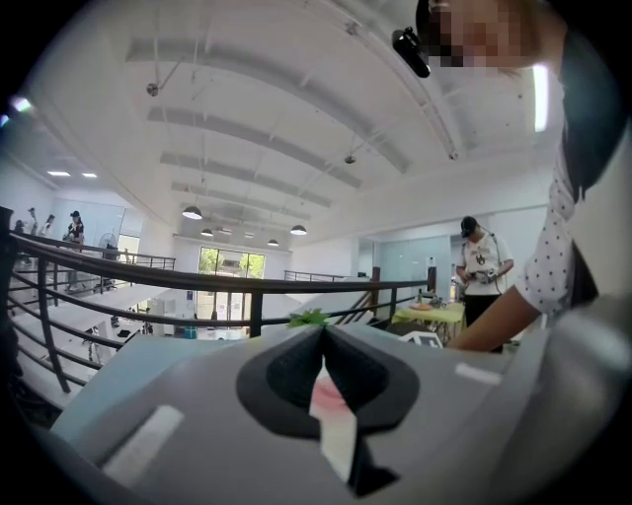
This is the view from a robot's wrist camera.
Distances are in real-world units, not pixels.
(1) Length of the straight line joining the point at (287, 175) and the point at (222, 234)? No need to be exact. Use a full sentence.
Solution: The estimated distance from the point at (222, 234) to the point at (287, 175) is 3.9 m.
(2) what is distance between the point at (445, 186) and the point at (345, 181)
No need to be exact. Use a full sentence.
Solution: From the point at (445, 186) to the point at (345, 181) it is 2.5 m.
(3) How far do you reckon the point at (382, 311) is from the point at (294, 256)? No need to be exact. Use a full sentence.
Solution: The distance of the point at (382, 311) from the point at (294, 256) is about 4.2 m.
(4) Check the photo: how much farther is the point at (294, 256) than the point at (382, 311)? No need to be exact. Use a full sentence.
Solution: Seen from the camera, the point at (294, 256) lies further off than the point at (382, 311) by about 2.8 m.
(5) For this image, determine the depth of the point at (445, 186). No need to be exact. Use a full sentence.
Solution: The point at (445, 186) appears at a camera distance of 2.4 m.
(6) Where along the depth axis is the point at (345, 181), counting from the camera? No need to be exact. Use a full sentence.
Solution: The picture puts the point at (345, 181) at a depth of 3.8 m.
